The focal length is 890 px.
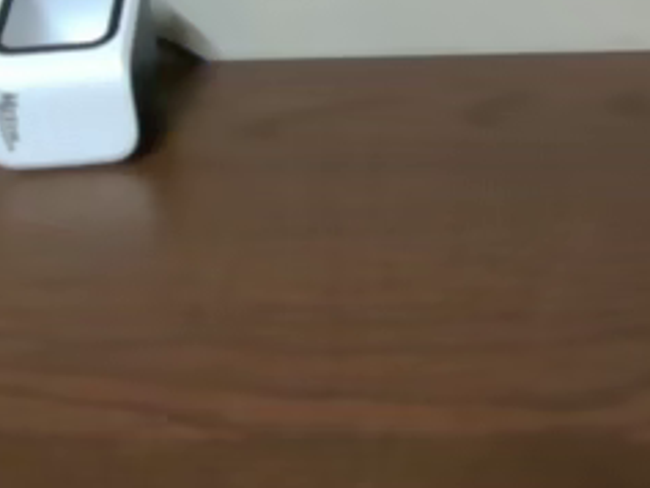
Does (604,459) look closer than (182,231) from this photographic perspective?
Yes

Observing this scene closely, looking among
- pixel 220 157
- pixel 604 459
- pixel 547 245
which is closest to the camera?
pixel 604 459

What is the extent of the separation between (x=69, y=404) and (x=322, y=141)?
21.7 cm

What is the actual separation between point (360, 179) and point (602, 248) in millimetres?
137

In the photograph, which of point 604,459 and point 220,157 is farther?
point 220,157

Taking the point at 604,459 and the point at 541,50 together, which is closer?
the point at 604,459

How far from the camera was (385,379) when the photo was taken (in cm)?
35.1

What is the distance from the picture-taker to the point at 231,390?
0.357m

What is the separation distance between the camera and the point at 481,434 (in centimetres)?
32.1

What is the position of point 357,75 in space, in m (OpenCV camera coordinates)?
(0.023, -0.111, 0.581)

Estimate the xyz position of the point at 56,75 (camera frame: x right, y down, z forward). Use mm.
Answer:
(-138, -88, 476)

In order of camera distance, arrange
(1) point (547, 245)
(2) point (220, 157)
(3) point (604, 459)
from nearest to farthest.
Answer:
(3) point (604, 459)
(1) point (547, 245)
(2) point (220, 157)

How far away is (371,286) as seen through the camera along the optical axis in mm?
399

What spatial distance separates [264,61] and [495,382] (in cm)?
34.3

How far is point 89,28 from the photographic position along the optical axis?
1.664ft

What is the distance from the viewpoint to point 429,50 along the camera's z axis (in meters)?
0.584

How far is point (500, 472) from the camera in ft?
1.003

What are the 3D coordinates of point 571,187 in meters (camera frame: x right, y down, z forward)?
(0.127, -0.029, 0.444)

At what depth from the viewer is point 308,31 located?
1.937 feet

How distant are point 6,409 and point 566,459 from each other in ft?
0.706

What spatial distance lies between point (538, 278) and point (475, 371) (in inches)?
2.57

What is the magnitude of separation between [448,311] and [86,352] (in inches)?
6.00

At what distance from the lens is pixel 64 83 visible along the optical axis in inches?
18.66
